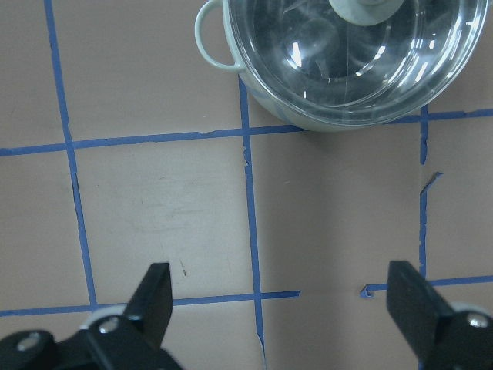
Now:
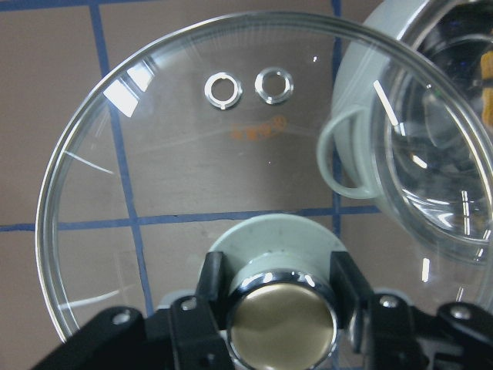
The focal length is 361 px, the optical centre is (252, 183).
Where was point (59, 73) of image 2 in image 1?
[9, 14]
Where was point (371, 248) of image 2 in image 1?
[281, 166]
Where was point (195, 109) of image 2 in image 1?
[120, 41]
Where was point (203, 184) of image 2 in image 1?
[129, 108]
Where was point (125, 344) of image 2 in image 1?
on the gripper
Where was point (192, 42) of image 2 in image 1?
out of view
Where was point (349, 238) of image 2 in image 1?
[260, 157]
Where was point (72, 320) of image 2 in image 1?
out of view
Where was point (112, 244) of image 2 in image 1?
[50, 168]
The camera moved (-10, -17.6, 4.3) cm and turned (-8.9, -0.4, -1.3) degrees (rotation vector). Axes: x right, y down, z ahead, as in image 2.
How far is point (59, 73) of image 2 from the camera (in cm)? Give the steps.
In image 1: (9, 14)
Lens distortion: small
Corrected for the turn = (9, 14) rotated by (8.9, 0.4, 1.3) degrees = (-5, -65)
Disparity in y = -65 - 73 = -138 px
Pixels from centre = -65 - 183 = -248 px
Depth = (focal length · move down - pixels from centre · move ahead) / disparity = (361 · (-17.6) - (-248) · 4.3) / (-138) = (-6353.6 - (-1066.4)) / (-138) = -5287.2 / (-138) = 38.3 cm
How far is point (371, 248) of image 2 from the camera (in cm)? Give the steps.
In image 1: (281, 166)
Lens distortion: small
Corrected for the turn = (281, 166) rotated by (8.9, 0.4, 1.3) degrees = (285, 110)
Disparity in y = 110 - 248 = -138 px
Pixels from centre = 110 - 183 = -73 px
Depth = (focal length · move down - pixels from centre · move ahead) / disparity = (361 · (-17.6) - (-73) · 4.3) / (-138) = (-6353.6 - (-313.9)) / (-138) = -6039.7 / (-138) = 43.8 cm
